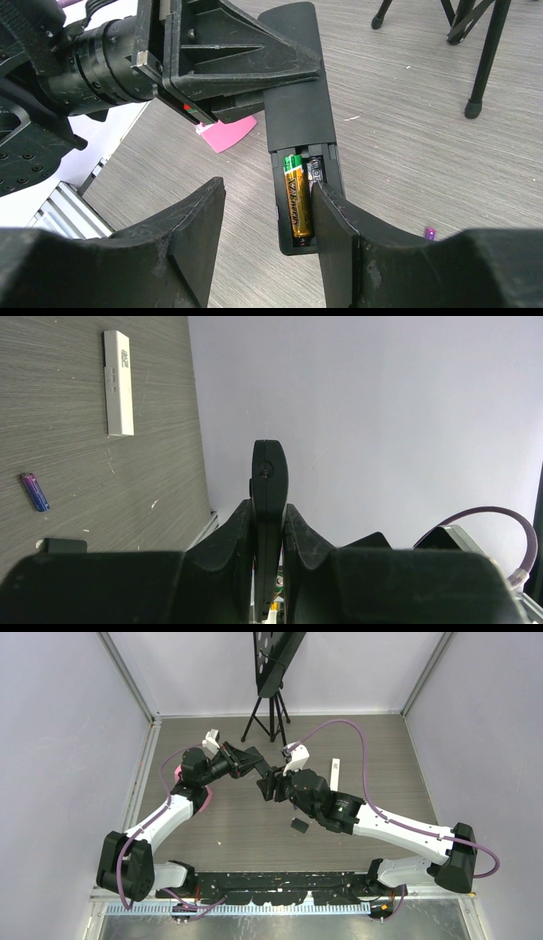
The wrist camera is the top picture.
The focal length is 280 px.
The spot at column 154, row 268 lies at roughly 6.2 cm from the camera.
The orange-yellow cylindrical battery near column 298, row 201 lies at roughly 14.2 cm from the camera.
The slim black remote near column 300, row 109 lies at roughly 15.4 cm from the camera.
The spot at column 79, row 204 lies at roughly 57.0 cm from the camera.
